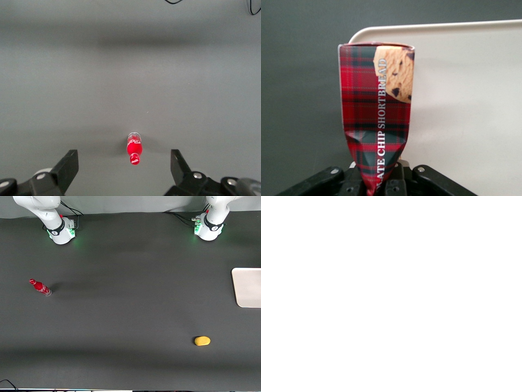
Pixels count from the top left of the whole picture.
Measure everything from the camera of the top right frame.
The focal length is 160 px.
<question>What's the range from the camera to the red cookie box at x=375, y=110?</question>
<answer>Depth: 9.6 centimetres.</answer>
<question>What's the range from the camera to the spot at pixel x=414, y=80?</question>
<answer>Depth: 20.1 centimetres.</answer>
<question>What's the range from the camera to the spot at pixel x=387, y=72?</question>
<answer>Depth: 9.2 centimetres.</answer>
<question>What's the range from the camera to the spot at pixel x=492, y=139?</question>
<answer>Depth: 21.4 centimetres.</answer>
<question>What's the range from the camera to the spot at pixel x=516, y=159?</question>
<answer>Depth: 21.7 centimetres.</answer>
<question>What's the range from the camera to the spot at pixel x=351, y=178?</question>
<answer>Depth: 9.6 centimetres.</answer>
